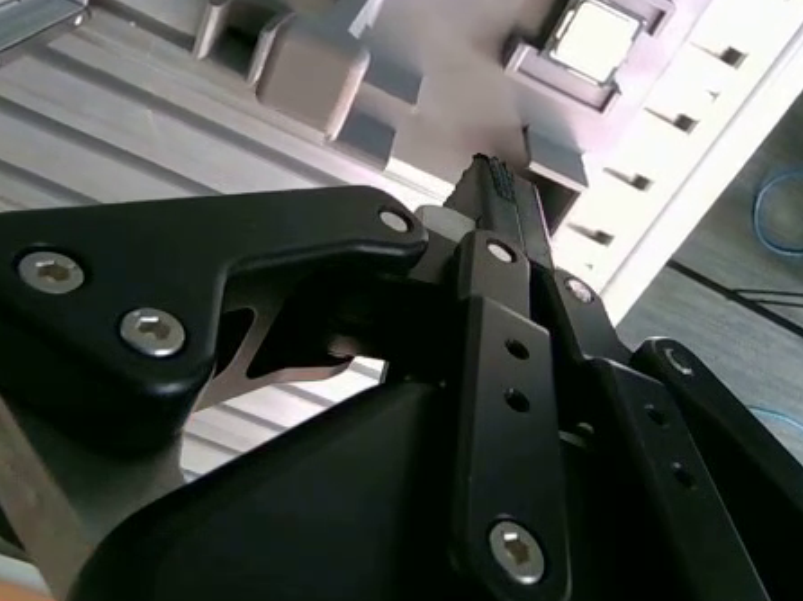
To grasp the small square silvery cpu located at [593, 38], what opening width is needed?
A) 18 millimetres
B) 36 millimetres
B) 36 millimetres

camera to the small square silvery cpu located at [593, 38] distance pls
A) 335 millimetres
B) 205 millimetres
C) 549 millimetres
A) 335 millimetres

